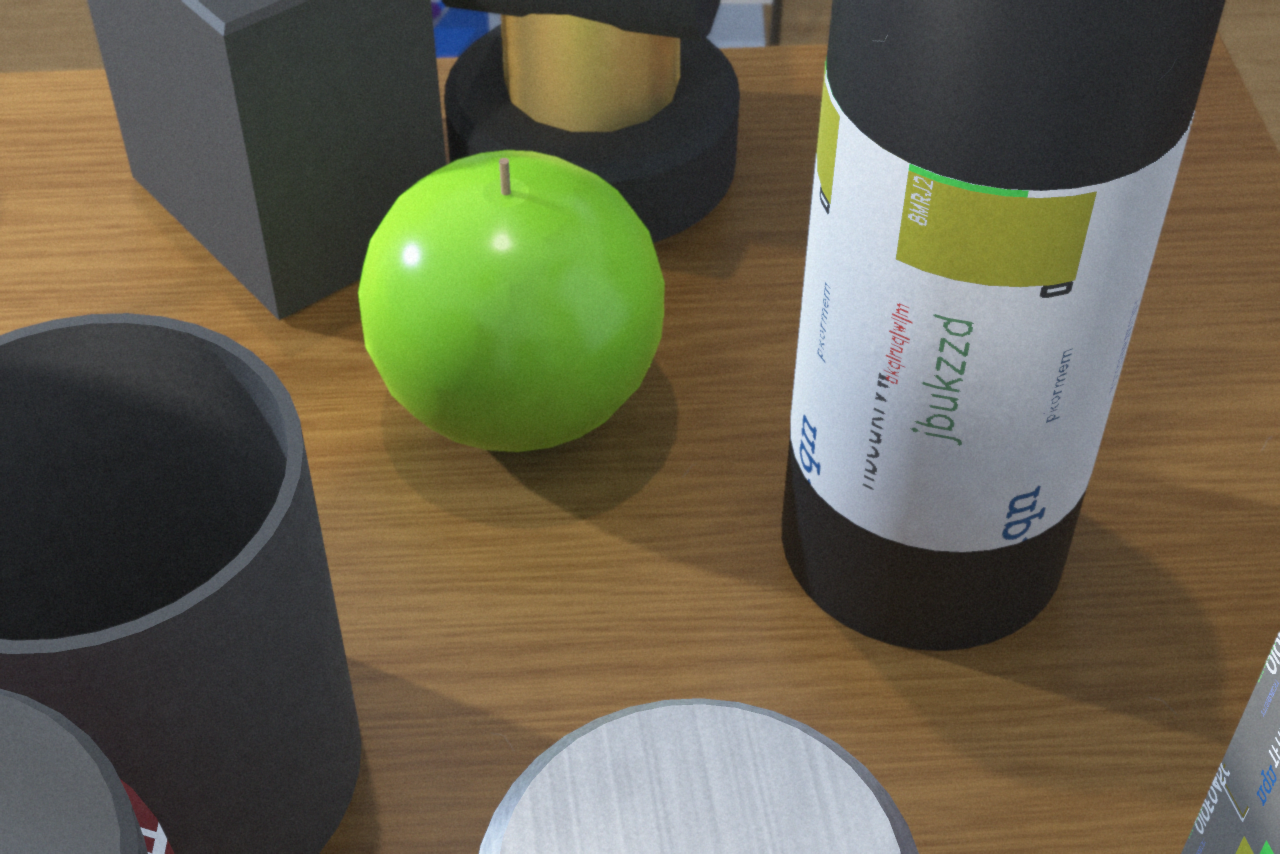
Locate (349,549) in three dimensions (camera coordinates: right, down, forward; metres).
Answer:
(-0.078, 0.033, 0.475)

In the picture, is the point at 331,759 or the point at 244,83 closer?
the point at 331,759

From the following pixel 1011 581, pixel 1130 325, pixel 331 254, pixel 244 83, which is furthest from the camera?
pixel 331 254

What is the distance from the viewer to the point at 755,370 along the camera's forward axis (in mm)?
522

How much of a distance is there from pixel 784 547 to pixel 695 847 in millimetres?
189

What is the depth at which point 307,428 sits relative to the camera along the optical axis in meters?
0.505

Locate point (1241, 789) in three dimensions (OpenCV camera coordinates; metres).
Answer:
(0.111, 0.067, 0.329)

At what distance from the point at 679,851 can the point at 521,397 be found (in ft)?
0.607

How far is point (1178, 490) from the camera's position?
49.1 cm

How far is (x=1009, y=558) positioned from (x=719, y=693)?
0.259 feet

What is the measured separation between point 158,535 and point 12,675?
0.352ft

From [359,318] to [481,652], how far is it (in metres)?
0.131

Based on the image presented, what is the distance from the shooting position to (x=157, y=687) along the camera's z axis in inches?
13.26

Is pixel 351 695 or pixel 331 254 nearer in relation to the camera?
pixel 351 695

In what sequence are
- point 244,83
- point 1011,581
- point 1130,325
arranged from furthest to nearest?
point 244,83, point 1011,581, point 1130,325

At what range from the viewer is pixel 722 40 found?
2.139 meters

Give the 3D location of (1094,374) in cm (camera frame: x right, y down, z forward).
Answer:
(10.0, -1.2, 39.2)

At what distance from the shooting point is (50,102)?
60.9 cm

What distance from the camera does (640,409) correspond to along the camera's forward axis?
0.511 meters

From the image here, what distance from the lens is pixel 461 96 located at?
21.84 inches

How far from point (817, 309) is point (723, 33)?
180.4 cm

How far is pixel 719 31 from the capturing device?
7.060 ft
